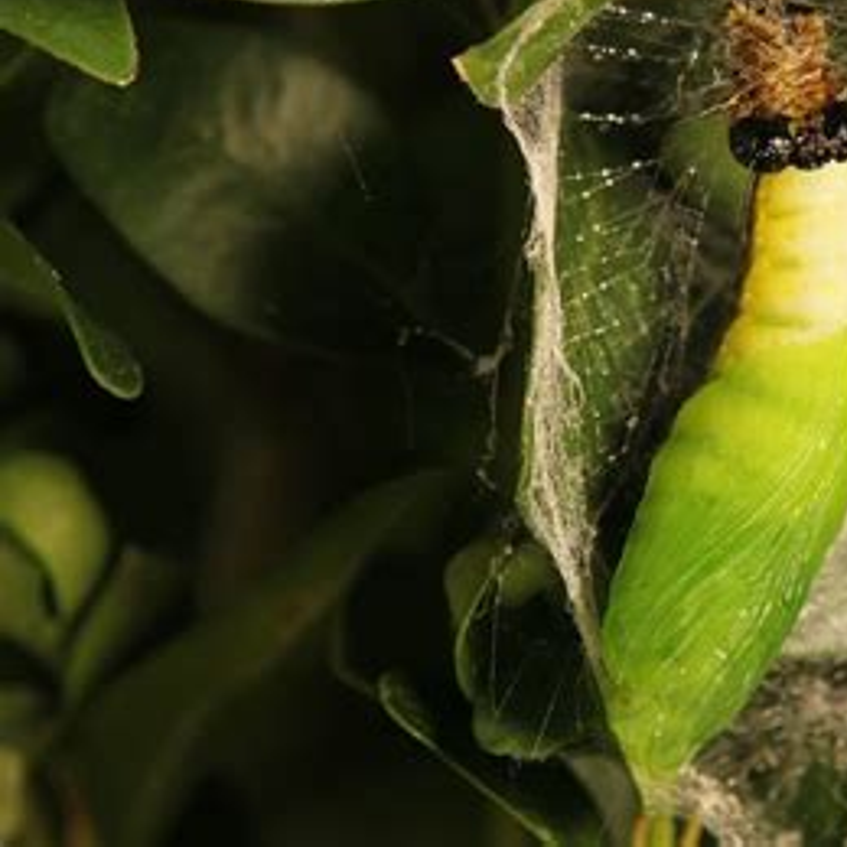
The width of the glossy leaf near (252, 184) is 9 millimeters.
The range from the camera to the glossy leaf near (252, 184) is 115 millimeters.
